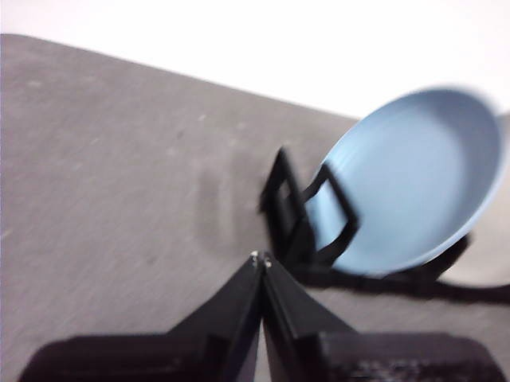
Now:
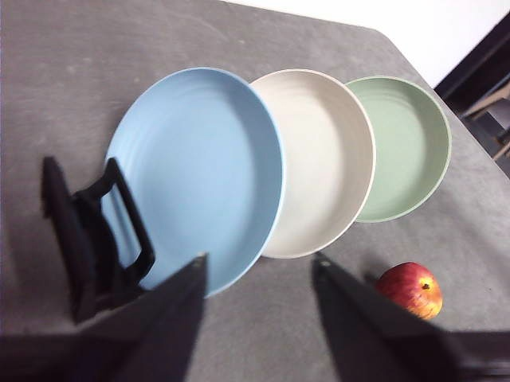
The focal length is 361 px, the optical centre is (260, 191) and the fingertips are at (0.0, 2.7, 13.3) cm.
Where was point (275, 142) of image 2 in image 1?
[495, 138]
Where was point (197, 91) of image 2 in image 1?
[408, 114]
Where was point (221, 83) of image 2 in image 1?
[435, 101]
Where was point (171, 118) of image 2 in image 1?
[381, 138]
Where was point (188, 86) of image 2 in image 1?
[401, 110]
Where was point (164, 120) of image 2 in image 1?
[376, 138]
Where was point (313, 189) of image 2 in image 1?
out of view
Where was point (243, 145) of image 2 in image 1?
[451, 148]
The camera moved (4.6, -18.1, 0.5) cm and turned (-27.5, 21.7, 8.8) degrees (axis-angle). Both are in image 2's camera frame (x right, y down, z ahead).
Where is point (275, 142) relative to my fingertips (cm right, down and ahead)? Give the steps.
Match in image 1: (495, 138)
Lens distortion: small
With the camera's turn undone = (495, 138) rotated by (27.5, -21.7, -8.8) degrees = (336, -73)
Parallax in y = -73 - 142 = -215 px
Pixels from centre = -73 - 191 = -264 px
Depth = (focal length × move down - pixels from centre × move ahead) / parallax = (361 × (-18.1) - (-264) × 0.5) / (-215) = (-6534.1 - (-132)) / (-215) = -6402.1 / (-215) = 29.8 cm
Right of the camera = (x - centre x) × depth / focal length = (275 - 260) × 29.8 / 361 = 1.2 cm
Down from the camera = (y - centre y) × depth / focal length = (142 - 191) × 29.8 / 361 = -4.0 cm
Offset = (right, down, depth) - fingertips = (1.2, -4.0, 29.8) - (0.0, 2.7, 13.3) = (1.2, -6.7, 16.5) cm
Would the fingertips close on that exact spot? no
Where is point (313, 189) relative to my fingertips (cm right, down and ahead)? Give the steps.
Match in image 1: out of view, so can't triangulate
Depth ≈ 38.5 cm
Right of the camera = (x - centre x) × depth / focal length = (313 - 260) × 38.5 / 361 = 5.7 cm
Down from the camera = (y - centre y) × depth / focal length = (189 - 191) × 38.5 / 361 = -0.2 cm
Offset = (right, down, depth) - fingertips = (5.7, -0.2, 38.5) - (0.0, 2.7, 13.3) = (5.7, -2.9, 25.2) cm
Would the fingertips close on that exact spot? no
